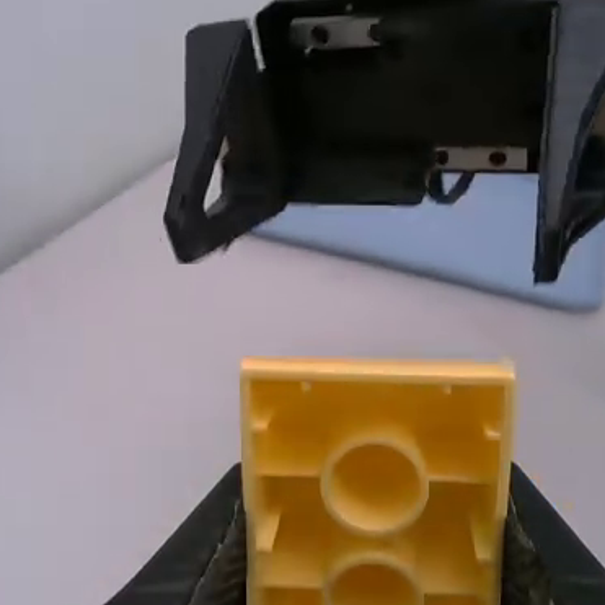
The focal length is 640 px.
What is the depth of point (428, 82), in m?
0.203
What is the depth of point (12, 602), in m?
0.324
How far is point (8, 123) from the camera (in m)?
0.570
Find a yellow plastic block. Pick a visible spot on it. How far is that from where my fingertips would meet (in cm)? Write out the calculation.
Where the fingertips would meet: at (361, 501), depth ≈ 9.5 cm
Yellow plastic block: at (379, 460), depth ≈ 8.2 cm
Forward = object depth − fingertip depth = 8.2 − 9.5 = -1.3 cm
Right of the fingertips ≈ 0.2 cm
Down from the fingertips ≈ -1.0 cm
Straight-line distance = √(forward² + right² + down²) = √((-1.3)² + 0.2² + (-1.0)²) = 1.7 cm
